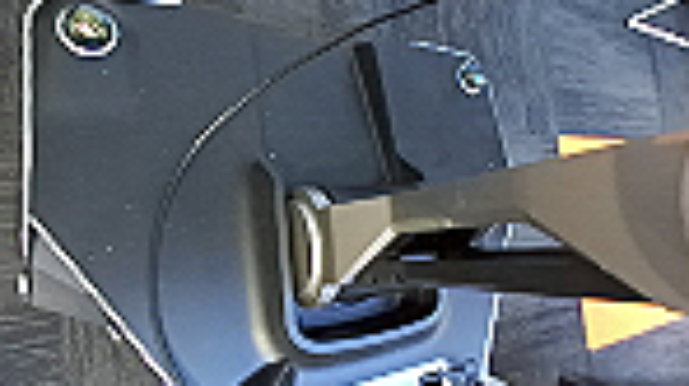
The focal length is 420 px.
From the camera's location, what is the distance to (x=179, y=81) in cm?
48.7

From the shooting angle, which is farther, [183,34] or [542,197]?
[183,34]

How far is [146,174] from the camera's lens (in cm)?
44.4

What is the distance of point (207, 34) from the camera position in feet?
1.687

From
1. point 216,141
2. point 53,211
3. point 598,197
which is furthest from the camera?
point 216,141

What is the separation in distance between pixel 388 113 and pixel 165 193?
0.341 metres

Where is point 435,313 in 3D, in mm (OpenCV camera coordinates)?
(117, 156, 532)

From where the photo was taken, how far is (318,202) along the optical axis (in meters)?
0.427

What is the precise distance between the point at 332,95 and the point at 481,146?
0.886 feet

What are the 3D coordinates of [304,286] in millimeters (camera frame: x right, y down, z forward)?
(-41, 97, 431)

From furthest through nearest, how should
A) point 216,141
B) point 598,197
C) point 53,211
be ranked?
point 216,141 → point 53,211 → point 598,197

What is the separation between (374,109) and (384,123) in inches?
1.13

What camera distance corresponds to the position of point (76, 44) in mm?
435

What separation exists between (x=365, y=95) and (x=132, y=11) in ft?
1.081

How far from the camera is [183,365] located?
1.355 ft

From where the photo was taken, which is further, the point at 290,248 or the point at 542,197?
the point at 290,248

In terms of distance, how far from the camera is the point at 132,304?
40.4 cm

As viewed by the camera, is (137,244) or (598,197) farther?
(137,244)

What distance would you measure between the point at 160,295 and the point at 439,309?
13.23 inches

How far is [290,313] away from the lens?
1.441 feet

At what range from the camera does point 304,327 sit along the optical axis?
50.7 cm

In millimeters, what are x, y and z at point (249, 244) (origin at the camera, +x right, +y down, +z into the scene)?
(-109, 59, 477)

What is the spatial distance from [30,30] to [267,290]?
1.168 feet
